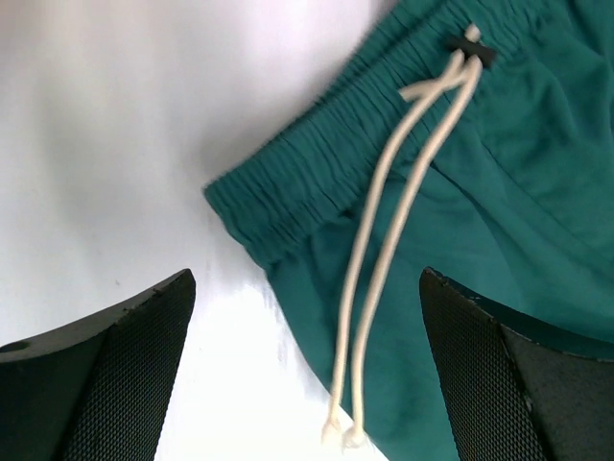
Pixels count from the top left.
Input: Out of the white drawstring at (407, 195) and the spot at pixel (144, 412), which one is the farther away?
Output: The white drawstring at (407, 195)
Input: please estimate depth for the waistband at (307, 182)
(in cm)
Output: 17.6 centimetres
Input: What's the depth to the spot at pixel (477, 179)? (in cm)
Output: 20.0 centimetres
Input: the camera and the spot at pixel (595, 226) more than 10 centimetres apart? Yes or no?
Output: Yes
